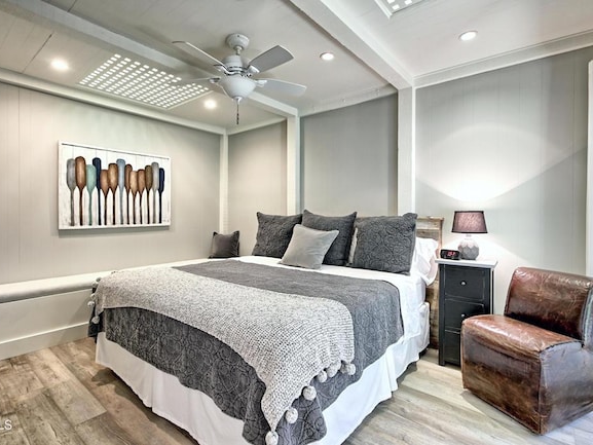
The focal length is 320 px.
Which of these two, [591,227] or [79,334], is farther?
[79,334]

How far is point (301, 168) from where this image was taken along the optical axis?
4.31m

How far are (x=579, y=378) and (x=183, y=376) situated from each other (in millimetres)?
2315

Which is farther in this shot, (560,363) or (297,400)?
(560,363)

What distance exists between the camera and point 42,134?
3.39 meters

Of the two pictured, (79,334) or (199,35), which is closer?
(199,35)

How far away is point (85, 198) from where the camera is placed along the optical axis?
12.0 feet

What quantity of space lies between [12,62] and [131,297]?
2.50 meters

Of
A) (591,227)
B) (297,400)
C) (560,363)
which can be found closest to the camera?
(297,400)

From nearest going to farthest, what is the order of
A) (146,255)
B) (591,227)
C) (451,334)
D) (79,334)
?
(591,227), (451,334), (79,334), (146,255)

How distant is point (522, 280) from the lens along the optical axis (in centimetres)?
240

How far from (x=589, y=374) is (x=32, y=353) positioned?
4.35 metres

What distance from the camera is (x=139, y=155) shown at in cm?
412

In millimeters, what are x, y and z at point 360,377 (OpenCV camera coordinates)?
(361, 878, 1829)

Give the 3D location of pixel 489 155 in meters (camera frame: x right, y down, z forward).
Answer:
(1.74, -0.60, 2.91)

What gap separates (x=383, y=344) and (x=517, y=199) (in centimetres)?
181

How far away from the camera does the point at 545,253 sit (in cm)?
266

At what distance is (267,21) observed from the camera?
7.52 feet

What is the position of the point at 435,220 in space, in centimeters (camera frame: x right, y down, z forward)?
(136, -2, 317)

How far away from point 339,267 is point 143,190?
2762 mm

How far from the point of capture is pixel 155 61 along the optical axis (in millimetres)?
2682

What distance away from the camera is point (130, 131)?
408 centimetres

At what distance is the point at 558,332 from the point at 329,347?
1.64 m
